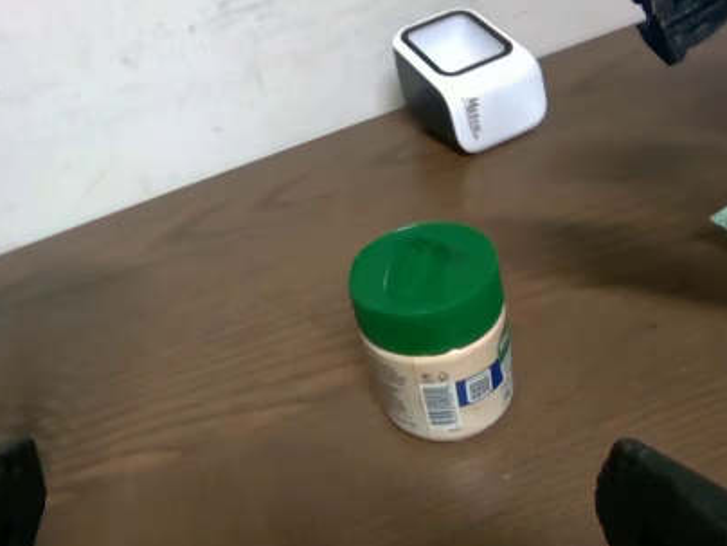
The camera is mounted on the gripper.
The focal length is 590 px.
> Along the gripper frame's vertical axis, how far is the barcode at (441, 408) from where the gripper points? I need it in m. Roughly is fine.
Down 0.10 m.
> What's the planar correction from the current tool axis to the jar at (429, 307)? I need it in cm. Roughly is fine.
Right 5 cm; down 5 cm.
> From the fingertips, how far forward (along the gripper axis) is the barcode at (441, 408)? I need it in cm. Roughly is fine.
14 cm.
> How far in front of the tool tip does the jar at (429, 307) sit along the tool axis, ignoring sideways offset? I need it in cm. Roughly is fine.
13 cm.
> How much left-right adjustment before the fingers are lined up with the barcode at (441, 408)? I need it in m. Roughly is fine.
Right 0.06 m.
